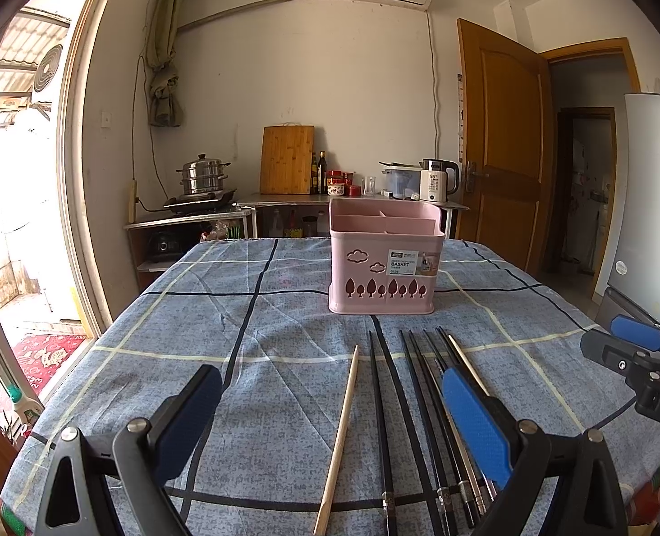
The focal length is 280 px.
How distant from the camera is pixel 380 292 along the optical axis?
1.176ft

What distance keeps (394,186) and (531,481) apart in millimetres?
1629

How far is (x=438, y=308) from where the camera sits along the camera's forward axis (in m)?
0.374

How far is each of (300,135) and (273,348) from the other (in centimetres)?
154.4

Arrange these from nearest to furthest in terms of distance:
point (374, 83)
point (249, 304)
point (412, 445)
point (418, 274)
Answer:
point (412, 445) → point (418, 274) → point (249, 304) → point (374, 83)

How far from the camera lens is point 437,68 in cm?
143.4

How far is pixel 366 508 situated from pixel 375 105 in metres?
1.862

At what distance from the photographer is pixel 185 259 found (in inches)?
22.15

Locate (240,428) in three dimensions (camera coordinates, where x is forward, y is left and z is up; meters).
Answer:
(0.183, 0.071, -0.124)

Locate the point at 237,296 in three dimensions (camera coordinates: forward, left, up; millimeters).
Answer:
(399, 138, -41)

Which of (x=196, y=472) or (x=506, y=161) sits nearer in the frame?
(x=196, y=472)

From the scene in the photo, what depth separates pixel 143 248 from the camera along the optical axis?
4.398 feet

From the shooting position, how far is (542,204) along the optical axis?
1.452 m

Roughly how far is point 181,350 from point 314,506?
22.4 cm

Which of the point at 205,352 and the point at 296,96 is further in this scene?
the point at 296,96

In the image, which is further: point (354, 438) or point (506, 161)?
point (506, 161)

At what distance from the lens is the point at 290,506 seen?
0.124 meters

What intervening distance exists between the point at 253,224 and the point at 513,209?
5.083 feet

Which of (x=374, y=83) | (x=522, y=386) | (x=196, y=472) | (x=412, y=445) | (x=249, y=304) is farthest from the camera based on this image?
(x=374, y=83)

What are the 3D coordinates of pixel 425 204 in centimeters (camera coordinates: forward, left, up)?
(39.3, -14.3, 9.7)

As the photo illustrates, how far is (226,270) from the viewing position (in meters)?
0.497

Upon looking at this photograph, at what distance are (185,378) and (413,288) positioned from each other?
29.4 cm

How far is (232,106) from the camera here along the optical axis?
57.92 inches
